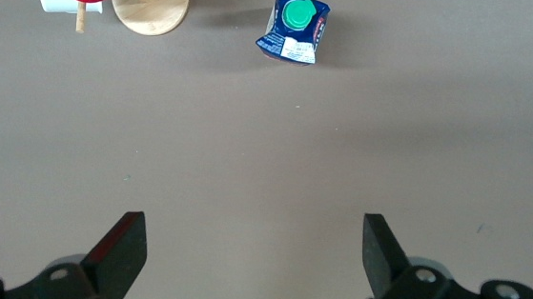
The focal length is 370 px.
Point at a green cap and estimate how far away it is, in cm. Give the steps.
Pixel: (298, 11)
Edges: (283, 14), (314, 14)
Apparent size = 314 - 283 = 31 px
Real size ≈ 3.4 cm
Distance = focal length * real size / apparent size = 370 * 3.4 / 31 = 40.6 cm
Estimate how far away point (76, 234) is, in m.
0.67
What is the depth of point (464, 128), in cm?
62.1
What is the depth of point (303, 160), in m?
0.64
